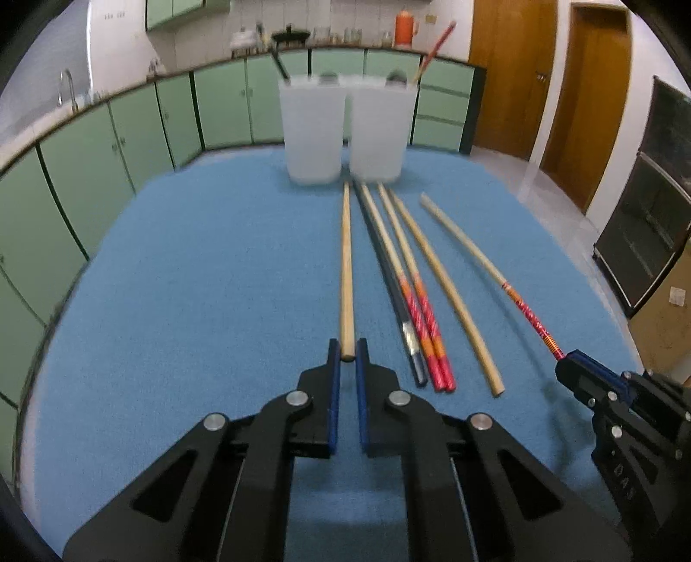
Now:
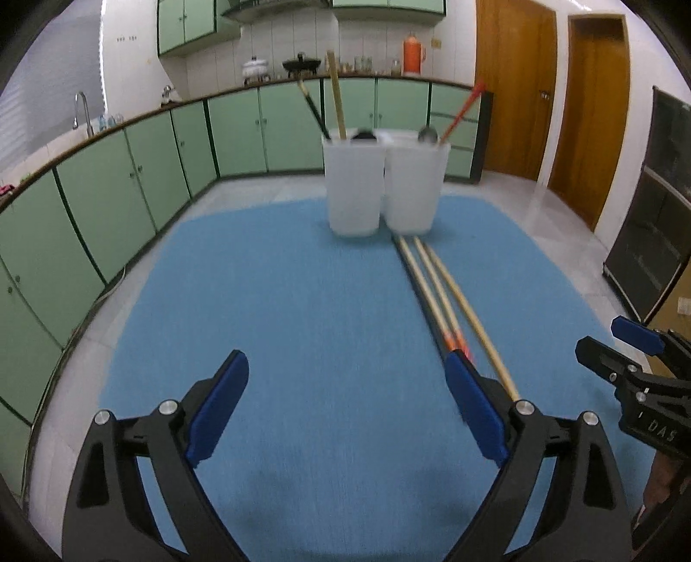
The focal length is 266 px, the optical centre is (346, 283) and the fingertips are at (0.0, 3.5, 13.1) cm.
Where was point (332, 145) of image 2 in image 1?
[290, 87]
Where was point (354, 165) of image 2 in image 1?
[313, 106]
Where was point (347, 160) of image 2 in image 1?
[305, 101]
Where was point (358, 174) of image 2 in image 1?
[317, 115]
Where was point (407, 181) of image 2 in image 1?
[370, 123]
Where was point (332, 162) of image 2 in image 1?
[289, 103]
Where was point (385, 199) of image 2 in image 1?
[347, 143]
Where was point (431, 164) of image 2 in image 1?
[397, 106]
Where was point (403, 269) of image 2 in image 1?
[361, 215]
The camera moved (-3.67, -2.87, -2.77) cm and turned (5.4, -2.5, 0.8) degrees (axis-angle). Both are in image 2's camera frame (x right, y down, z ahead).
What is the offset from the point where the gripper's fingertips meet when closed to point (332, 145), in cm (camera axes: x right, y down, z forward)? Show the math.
Match in image 1: (290, 87)
Lens distortion: too large to triangulate
Estimated depth ≈ 25.6 cm
Right of the camera ≈ -1.5 cm
Down from the camera ≈ -14.7 cm
Offset = (right, down, depth) - fingertips = (-1.5, -14.7, 25.6) - (0.0, 3.5, 13.1) = (-1.5, -18.2, 12.5) cm
Is that point where the fingertips would close? no
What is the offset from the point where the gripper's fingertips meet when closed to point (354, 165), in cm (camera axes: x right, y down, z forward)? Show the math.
Match in image 1: (313, 106)
Lens distortion: too large to triangulate
Estimated depth ≈ 27.1 cm
Right of the camera ≈ 0.9 cm
Down from the camera ≈ -12.9 cm
Offset = (right, down, depth) - fingertips = (0.9, -12.9, 27.1) - (0.0, 3.5, 13.1) = (0.9, -16.4, 14.0) cm
Is that point where the fingertips would close? no
